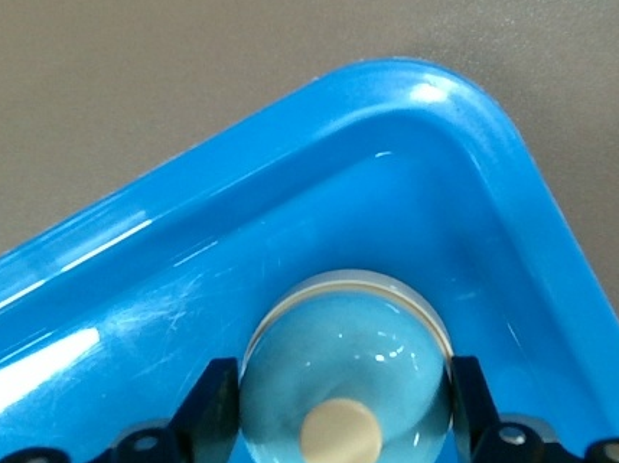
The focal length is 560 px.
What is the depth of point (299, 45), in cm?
17.1
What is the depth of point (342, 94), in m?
0.14
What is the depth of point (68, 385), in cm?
17.4
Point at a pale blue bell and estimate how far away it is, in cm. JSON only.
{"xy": [341, 400], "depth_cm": 12.5}
